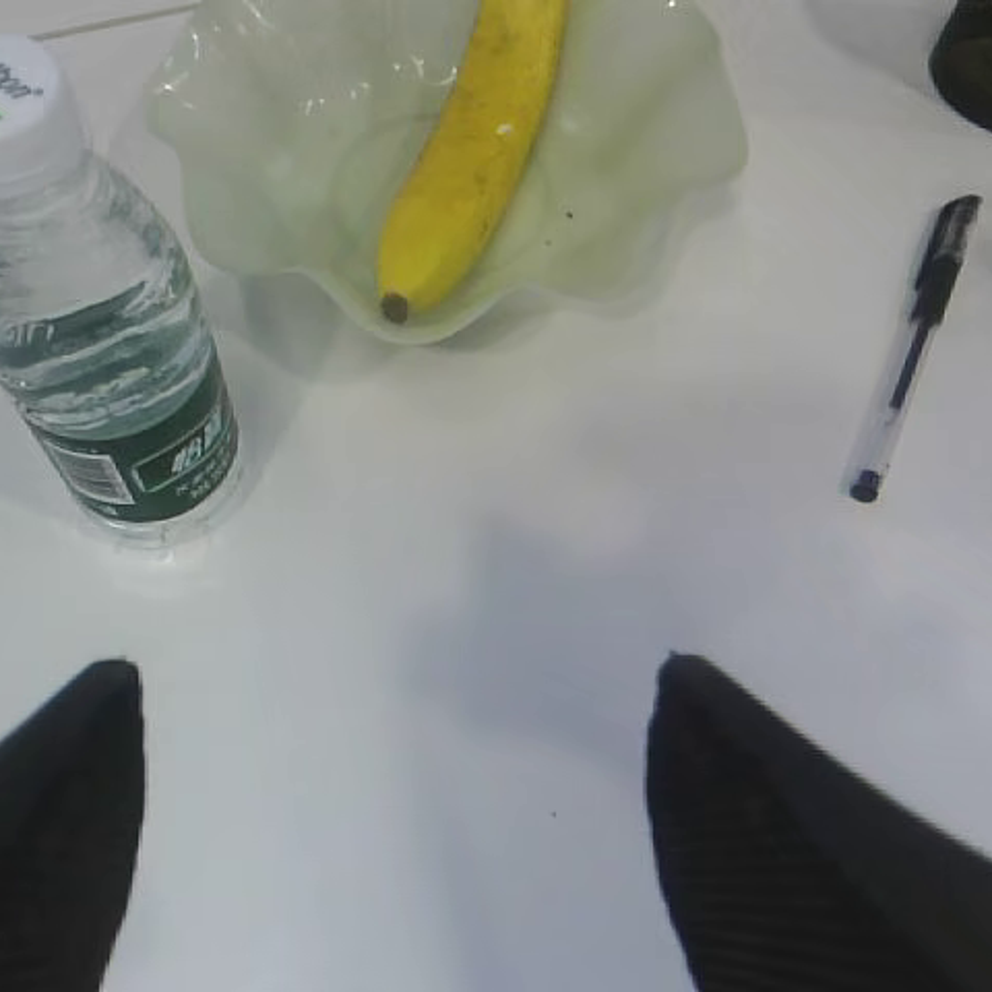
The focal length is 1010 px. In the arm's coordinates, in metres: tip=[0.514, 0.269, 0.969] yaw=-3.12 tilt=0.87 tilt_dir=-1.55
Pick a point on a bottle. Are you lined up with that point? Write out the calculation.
Bottle: at (96, 331)
Where the gripper would land if lowered vertically: (386, 906)
Gap right in the picture ≈ -0.071 m
Gap up in the picture ≈ 0.118 m
Picture right, in the arm's axes = (cos(yaw), sin(yaw)) = (cos(-3.12), sin(-3.12)) = (-1.000, -0.022)
Picture up, in the arm's axes = (-sin(yaw), cos(yaw)) = (0.022, -1.000)
Move = gap right * picture right + gap up * picture up = -0.071 * (-1.000, -0.022) + 0.118 * (0.022, -1.000) = (0.074, -0.116) m
New position = tip + move = (0.514, 0.269) + (0.074, -0.116) = (0.588, 0.153) m
Distance to move = sqrt(0.074^2 + (-0.116)^2) = 0.138 m
Lined up (within 0.02 m)? 0.138 >= 0.02, so no
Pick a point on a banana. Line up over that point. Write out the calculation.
Banana: at (468, 156)
Where the gripper would land if lowered vertically: (386, 906)
Gap right in the picture ≈ 0.031 m
Gap up in the picture ≈ 0.259 m
Picture right, in the arm's axes = (cos(yaw), sin(yaw)) = (cos(-3.12), sin(-3.12)) = (-1.000, -0.022)
Picture up, in the arm's axes = (-sin(yaw), cos(yaw)) = (0.022, -1.000)
Move = gap right * picture right + gap up * picture up = 0.031 * (-1.000, -0.022) + 0.259 * (0.022, -1.000) = (-0.025, -0.260) m
New position = tip + move = (0.514, 0.269) + (-0.025, -0.260) = (0.489, 0.009) m
Distance to move = sqrt((-0.025)^2 + (-0.260)^2) = 0.261 m
Lined up already (within 0.02 m)? 0.261 >= 0.02, so no
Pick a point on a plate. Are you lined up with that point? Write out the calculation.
Plate: at (643, 147)
Where the gripper would land if lowered vertically: (386, 906)
Gap right in the picture ≈ 0.101 m
Gap up in the picture ≈ 0.275 m
Picture right, in the arm's axes = (cos(yaw), sin(yaw)) = (cos(-3.12), sin(-3.12)) = (-1.000, -0.022)
Picture up, in the arm's axes = (-sin(yaw), cos(yaw)) = (0.022, -1.000)
Move = gap right * picture right + gap up * picture up = 0.101 * (-1.000, -0.022) + 0.275 * (0.022, -1.000) = (-0.095, -0.277) m
New position = tip + move = (0.514, 0.269) + (-0.095, -0.277) = (0.419, -0.008) m
Distance to move = sqrt((-0.095)^2 + (-0.277)^2) = 0.293 m
Lined up (within 0.02 m)? 0.293 >= 0.02, so no
